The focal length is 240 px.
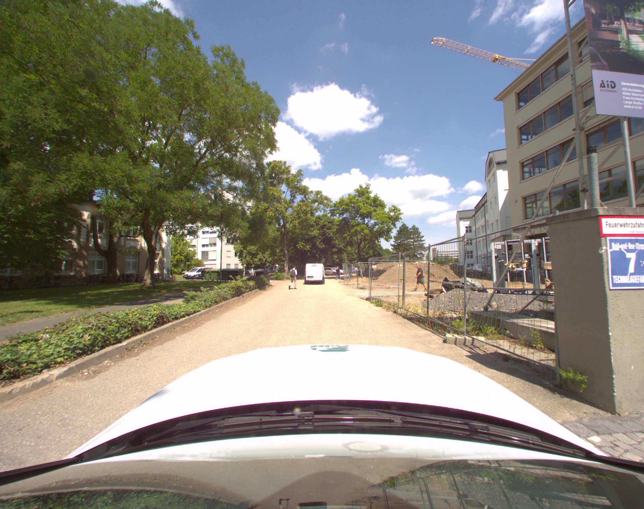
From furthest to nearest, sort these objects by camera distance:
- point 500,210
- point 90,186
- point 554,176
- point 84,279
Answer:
point 500,210, point 84,279, point 90,186, point 554,176

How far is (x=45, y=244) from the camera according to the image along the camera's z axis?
35.4 ft

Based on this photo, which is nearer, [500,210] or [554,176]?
[554,176]

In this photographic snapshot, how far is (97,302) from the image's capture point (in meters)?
9.26

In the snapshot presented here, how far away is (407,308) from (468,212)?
8461 centimetres

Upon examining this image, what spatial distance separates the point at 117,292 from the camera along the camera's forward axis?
42.3 ft

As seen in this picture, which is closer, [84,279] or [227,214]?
[227,214]

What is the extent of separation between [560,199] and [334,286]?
90.3 ft

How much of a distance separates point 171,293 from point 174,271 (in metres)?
34.7

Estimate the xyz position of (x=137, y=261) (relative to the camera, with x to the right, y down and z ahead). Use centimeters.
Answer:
(-2037, 93, 2591)

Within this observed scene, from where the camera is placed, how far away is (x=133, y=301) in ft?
32.7

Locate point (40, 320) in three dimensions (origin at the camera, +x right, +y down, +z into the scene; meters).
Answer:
(-7.91, 1.84, 6.66)

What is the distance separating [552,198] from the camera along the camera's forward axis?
26527 mm

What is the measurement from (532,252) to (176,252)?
4868cm

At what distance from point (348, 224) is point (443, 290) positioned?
21.3m

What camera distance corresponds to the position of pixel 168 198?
8.54 meters

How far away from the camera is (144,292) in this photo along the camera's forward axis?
42.7 feet

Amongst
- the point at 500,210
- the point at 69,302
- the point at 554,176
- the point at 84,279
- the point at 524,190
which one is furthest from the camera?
the point at 500,210

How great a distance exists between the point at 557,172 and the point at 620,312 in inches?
115

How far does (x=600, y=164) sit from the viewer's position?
3637 millimetres

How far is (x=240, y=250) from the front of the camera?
43.3 metres

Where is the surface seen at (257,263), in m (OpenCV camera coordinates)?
(-12.22, 1.88, 42.61)

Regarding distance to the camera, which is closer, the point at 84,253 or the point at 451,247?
the point at 451,247
